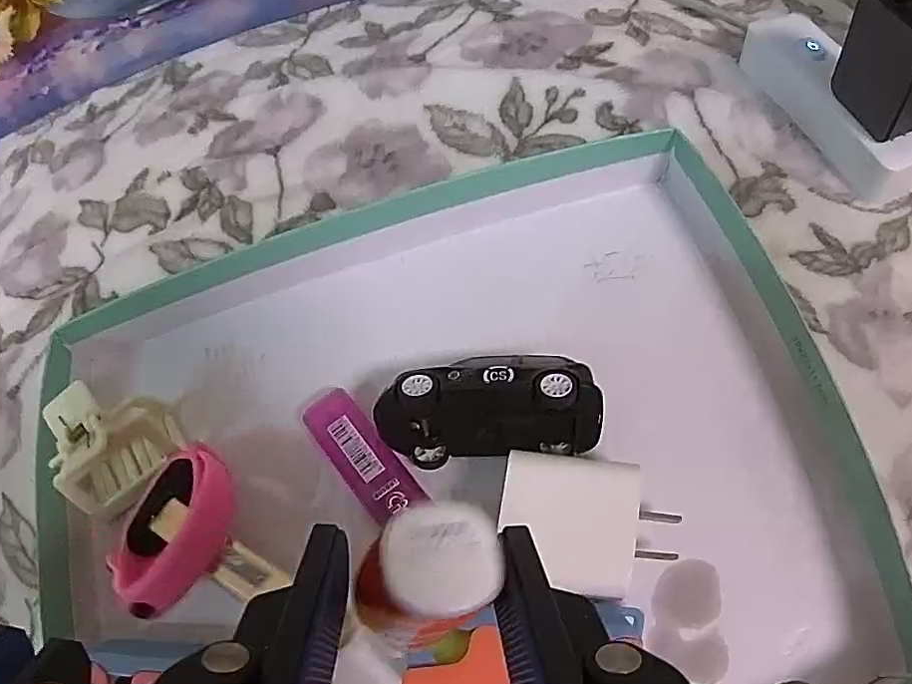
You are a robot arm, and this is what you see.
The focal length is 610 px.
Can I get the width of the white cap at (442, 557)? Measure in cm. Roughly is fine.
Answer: 2 cm
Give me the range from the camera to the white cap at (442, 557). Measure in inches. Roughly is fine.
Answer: 4 in
